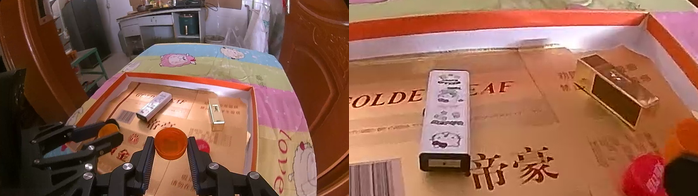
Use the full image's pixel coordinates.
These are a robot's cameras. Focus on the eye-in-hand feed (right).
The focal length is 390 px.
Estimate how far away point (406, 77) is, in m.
0.25
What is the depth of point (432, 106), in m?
0.21
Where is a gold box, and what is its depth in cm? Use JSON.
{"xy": [618, 88], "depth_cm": 22.3}
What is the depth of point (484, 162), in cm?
20.1
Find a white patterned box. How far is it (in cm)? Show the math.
Position in the image: (445, 119)
Edge pixels: (422, 121), (470, 123)
Size in the image = √((470 − 422)² + (123 − 121)²) = 48 px
Actual size ≈ 2.5 cm
Depth = focal length × actual size / size in the image = 390 × 2.5 / 48 = 20.3 cm
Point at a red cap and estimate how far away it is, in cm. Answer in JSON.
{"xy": [643, 186], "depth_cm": 18.1}
